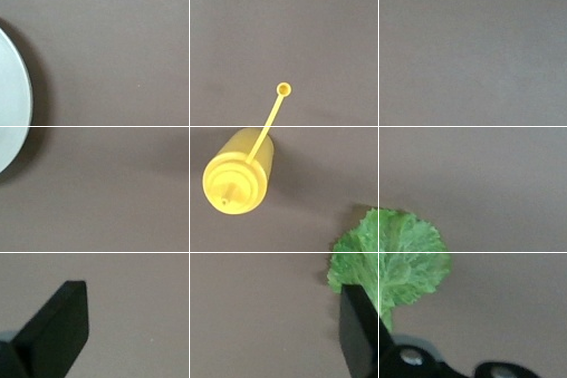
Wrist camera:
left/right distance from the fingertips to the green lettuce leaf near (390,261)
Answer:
160 mm to the right
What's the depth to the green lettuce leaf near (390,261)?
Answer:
About 438 mm
